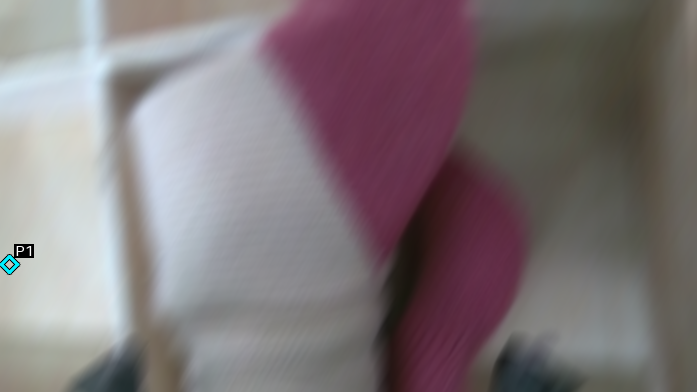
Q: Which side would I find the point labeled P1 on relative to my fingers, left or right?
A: Going by the photo, left.
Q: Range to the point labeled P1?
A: Around 18.9cm.
